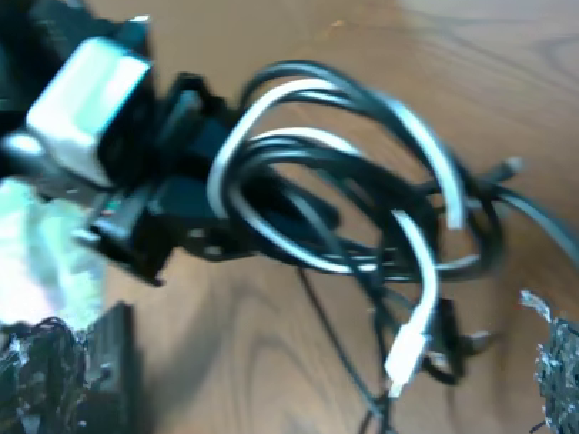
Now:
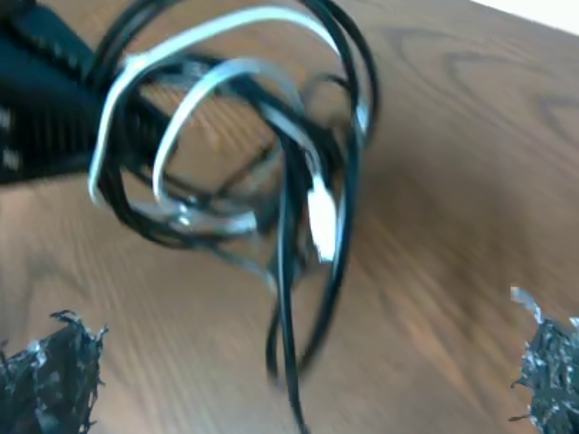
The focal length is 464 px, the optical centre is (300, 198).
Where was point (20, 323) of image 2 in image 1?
[230, 334]
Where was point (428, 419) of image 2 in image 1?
out of view
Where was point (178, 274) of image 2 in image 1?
[351, 289]
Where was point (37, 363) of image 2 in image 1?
on the gripper
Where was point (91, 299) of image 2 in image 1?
[282, 313]
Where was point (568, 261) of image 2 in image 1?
out of view
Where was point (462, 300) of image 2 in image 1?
out of view
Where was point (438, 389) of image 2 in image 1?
out of view
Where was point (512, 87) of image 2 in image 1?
out of view
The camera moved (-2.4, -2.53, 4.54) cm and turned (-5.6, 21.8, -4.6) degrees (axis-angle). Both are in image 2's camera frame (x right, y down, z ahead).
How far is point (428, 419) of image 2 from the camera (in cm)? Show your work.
Same point in image 1: out of view, so can't triangulate
Estimated depth: about 28.9 cm
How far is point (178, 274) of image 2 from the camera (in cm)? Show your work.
Same point in image 1: (351, 289)
Lens distortion: small
Without the rotation = (351, 289) rotated by (5.6, -21.8, 4.6) degrees = (166, 241)
Parallax in y = 241 - 274 = -33 px
Pixels from centre = 241 - 198 = 43 px
Depth = (focal length * move down - pixels from centre * move ahead) / parallax = (464 * (-2.53) - 43 * 4.54) / (-33) = (-1173.92 - 195.22) / (-33) = -1369.14 / (-33) = 41.5 cm
